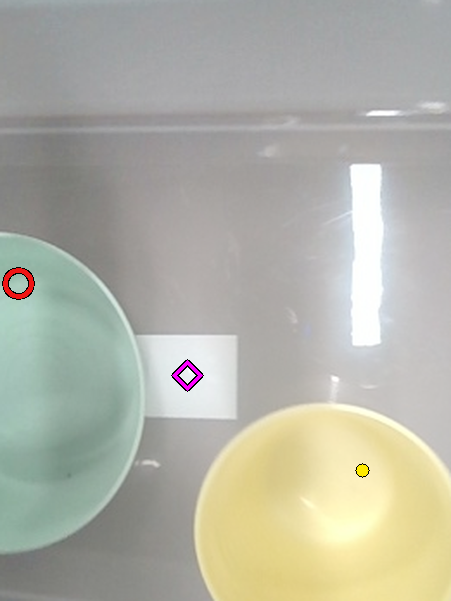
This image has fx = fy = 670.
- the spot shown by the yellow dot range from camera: 0.267 m
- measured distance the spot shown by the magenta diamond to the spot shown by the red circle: 0.085 m
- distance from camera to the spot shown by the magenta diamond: 0.284 m
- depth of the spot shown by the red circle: 0.293 m
